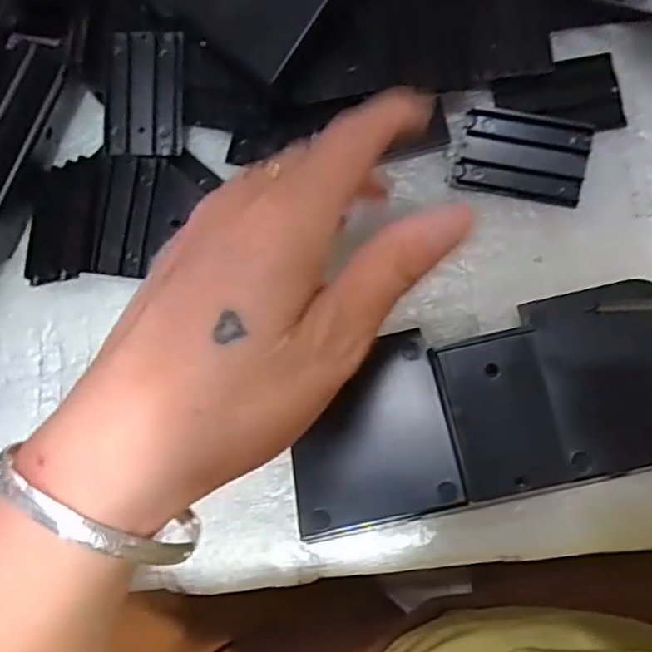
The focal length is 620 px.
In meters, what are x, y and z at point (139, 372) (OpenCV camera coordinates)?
(-0.046, 0.011, 0.152)

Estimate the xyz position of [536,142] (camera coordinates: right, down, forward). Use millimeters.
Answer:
(91, -79, 266)

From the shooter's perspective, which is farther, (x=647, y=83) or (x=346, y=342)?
(x=647, y=83)

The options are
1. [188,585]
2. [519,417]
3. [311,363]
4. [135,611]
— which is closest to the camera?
[311,363]

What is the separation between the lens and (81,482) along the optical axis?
14.3 cm

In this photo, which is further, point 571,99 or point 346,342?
point 571,99

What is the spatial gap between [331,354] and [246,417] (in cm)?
2.8

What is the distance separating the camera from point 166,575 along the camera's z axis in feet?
0.858

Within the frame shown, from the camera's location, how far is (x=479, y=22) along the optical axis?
0.909 ft

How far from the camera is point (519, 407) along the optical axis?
0.746 feet

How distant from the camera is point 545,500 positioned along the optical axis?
0.821 ft

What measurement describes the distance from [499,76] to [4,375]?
0.261 metres

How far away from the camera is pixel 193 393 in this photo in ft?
0.483

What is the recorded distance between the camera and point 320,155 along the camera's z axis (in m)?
0.176

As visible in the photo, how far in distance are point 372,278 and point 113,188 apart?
0.155m

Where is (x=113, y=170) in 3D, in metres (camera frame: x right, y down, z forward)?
(-0.095, -0.069, 0.274)

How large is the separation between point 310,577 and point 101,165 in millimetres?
201

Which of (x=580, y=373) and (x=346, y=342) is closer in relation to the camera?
(x=346, y=342)

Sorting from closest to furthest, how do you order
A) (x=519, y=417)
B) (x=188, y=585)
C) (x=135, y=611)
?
1. (x=519, y=417)
2. (x=188, y=585)
3. (x=135, y=611)

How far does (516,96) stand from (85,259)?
205 millimetres

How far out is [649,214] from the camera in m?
0.268

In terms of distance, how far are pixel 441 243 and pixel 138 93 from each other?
0.565 feet

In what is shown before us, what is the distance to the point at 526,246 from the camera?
270mm
